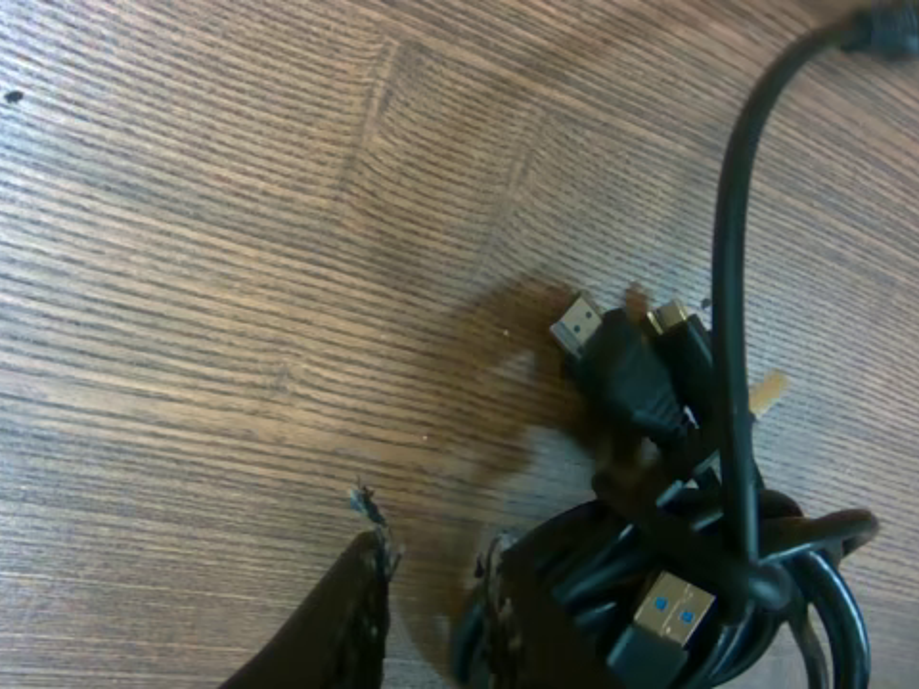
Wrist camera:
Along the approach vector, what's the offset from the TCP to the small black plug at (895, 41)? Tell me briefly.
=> Around 11.8 centimetres to go.
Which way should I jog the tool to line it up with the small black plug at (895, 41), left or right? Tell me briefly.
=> Right, no doubt.
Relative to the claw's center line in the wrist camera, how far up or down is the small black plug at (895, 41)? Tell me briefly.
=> Estimate: 7.3 centimetres up.
